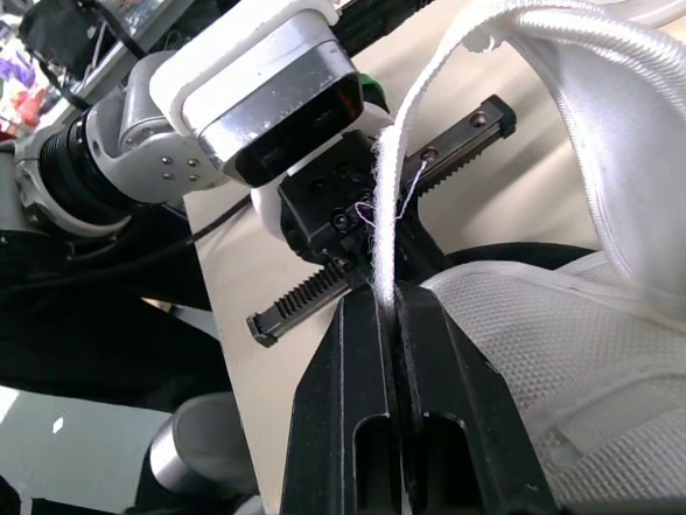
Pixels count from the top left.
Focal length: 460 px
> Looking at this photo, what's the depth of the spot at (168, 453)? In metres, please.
That's 0.379 m.
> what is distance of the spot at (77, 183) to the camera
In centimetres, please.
The camera is 22.9 cm from the spot at (77, 183).
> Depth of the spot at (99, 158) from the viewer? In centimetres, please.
That's 21.6 cm.
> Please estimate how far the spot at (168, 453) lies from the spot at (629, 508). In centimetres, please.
Somewhere around 39.7 cm.
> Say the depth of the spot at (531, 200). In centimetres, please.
I'd say 20.1 cm.
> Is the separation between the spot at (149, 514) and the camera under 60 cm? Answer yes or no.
Yes
